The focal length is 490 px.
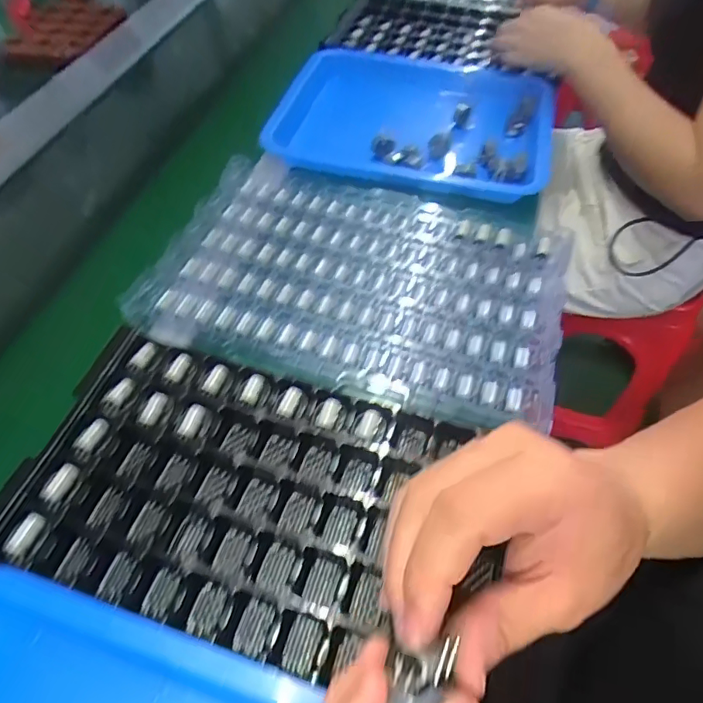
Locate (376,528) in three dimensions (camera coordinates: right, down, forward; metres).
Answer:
(0.018, 0.126, 0.353)

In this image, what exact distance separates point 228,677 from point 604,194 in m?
0.763

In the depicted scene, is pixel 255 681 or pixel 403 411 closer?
pixel 255 681

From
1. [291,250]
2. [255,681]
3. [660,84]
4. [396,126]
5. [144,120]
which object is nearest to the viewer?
[255,681]

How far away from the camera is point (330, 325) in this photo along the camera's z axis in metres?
0.434

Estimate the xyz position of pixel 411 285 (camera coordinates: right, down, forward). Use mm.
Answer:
(56, -62, 463)

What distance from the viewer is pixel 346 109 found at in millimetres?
734

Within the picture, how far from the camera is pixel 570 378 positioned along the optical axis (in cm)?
134.1

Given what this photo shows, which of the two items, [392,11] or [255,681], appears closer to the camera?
[255,681]

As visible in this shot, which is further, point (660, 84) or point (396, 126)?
point (396, 126)

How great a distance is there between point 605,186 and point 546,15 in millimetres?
258

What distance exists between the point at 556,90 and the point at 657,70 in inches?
5.64

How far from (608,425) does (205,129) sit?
4.531ft

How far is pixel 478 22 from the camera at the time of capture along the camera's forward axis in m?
0.757

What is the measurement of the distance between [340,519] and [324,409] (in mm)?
81

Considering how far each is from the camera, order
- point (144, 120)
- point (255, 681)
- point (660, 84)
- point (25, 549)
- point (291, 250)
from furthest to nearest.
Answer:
point (144, 120), point (660, 84), point (291, 250), point (25, 549), point (255, 681)

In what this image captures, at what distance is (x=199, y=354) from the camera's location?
0.406 meters

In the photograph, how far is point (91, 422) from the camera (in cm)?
37.8

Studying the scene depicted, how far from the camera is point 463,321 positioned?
43.5 cm

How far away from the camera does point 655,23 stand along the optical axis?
1.580 ft

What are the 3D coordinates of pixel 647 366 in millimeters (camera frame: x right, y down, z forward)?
(562, 29, 938)

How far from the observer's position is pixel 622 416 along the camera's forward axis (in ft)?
3.423

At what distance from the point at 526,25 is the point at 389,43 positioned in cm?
22.2
